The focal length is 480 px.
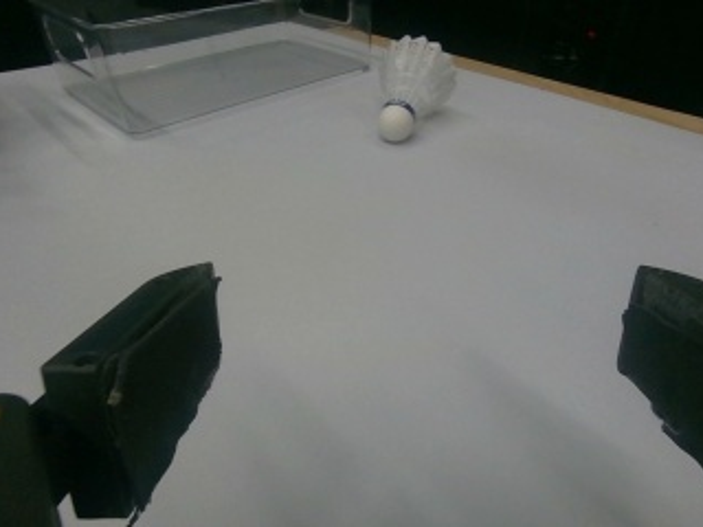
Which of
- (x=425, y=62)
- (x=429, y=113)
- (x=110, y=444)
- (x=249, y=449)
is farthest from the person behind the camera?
(x=429, y=113)

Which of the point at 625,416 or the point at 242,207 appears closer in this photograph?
the point at 625,416

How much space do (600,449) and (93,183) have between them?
0.311 metres

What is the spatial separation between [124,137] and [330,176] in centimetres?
16.9

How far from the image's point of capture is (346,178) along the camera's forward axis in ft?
1.007

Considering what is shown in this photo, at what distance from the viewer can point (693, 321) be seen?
72 millimetres

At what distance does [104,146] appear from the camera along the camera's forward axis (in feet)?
1.149

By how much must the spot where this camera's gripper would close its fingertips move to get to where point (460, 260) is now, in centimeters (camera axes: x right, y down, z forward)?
(4.2, -1.0, 12.7)

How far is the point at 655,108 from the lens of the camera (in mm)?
449

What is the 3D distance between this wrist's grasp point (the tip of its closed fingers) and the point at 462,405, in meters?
0.081

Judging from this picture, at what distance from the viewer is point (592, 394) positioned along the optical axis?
17.5cm

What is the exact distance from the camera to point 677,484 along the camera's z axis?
5.82 inches

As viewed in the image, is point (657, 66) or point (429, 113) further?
point (657, 66)

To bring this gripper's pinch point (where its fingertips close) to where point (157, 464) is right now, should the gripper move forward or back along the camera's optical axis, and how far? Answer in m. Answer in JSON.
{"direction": "back", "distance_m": 0.047}

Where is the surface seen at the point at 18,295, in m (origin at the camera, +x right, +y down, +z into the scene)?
(-0.154, 0.015, 0.226)

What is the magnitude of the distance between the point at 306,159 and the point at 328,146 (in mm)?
25

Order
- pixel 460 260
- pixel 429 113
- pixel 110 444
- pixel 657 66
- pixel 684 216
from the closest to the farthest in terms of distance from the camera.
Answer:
pixel 110 444, pixel 460 260, pixel 684 216, pixel 429 113, pixel 657 66

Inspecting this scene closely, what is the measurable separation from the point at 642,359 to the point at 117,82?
35.9 cm

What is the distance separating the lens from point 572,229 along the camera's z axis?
0.259 metres

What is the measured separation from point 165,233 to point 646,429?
24.0 centimetres

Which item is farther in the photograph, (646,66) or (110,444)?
(646,66)

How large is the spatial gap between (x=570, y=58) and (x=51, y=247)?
1.932 m

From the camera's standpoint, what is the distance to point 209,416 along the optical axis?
0.568 feet

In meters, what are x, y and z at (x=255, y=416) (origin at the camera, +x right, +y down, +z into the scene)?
(-0.034, 0.055, 0.173)

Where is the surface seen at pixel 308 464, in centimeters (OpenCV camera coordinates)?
(-1.4, 6.6, 15.8)

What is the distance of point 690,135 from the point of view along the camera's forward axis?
0.352 m

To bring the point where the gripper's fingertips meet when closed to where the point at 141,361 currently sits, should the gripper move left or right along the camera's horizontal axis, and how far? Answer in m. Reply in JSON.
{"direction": "left", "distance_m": 0.040}
